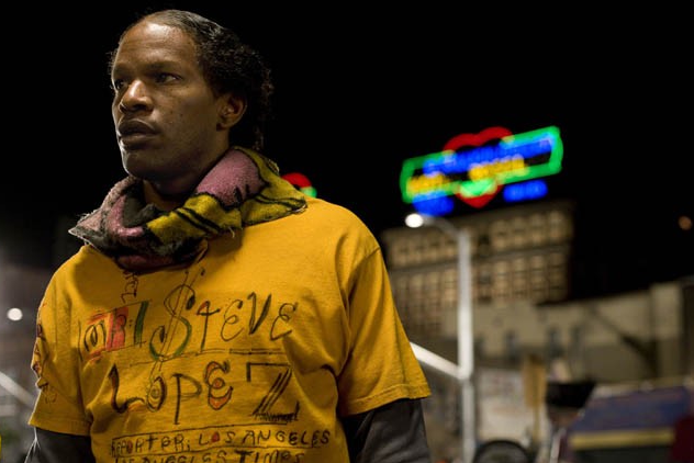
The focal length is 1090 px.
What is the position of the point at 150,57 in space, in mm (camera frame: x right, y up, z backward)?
(-457, 405, -2534)

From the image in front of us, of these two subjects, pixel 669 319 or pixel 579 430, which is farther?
pixel 669 319

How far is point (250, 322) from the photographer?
2.32 m

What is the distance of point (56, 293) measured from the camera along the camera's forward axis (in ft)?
8.56

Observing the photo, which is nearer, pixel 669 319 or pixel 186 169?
pixel 186 169

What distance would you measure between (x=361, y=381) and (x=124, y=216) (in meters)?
0.68

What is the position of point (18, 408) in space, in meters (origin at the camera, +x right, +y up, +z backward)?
(-11.26, -6.07, -37.25)

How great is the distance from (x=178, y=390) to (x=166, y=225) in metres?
0.36

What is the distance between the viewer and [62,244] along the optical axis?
22.1ft

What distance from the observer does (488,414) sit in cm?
2512

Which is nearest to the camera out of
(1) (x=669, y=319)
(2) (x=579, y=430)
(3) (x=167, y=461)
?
(3) (x=167, y=461)

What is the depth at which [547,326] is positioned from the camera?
230 feet

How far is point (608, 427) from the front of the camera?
19.3 m

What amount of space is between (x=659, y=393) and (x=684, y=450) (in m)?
2.89

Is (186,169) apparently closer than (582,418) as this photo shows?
Yes

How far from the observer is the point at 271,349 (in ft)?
7.55

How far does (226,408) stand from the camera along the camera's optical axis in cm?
227

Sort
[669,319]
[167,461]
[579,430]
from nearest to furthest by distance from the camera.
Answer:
1. [167,461]
2. [579,430]
3. [669,319]

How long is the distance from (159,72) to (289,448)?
3.01 feet

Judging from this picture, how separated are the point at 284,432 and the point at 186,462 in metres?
0.21

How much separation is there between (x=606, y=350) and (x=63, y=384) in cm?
6505

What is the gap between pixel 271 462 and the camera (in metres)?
2.25

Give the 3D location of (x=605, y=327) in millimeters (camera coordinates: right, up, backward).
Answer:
(15653, -5816, -65900)
